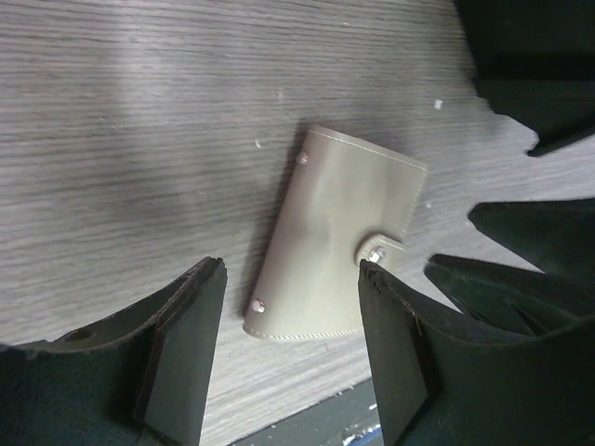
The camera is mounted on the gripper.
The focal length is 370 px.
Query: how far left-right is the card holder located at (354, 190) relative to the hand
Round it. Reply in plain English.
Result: The TCP must translate sideways to align with the card holder located at (354, 190), by 3 centimeters right.
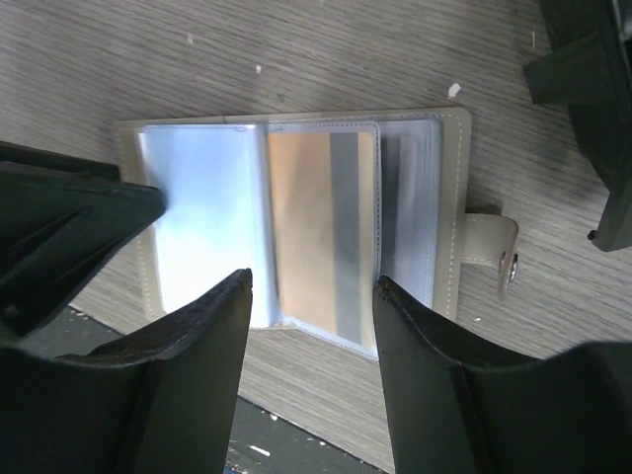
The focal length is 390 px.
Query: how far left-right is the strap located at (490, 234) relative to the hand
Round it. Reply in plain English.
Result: The TCP must translate sideways to align with the strap located at (490, 234), by 7 centimeters right.
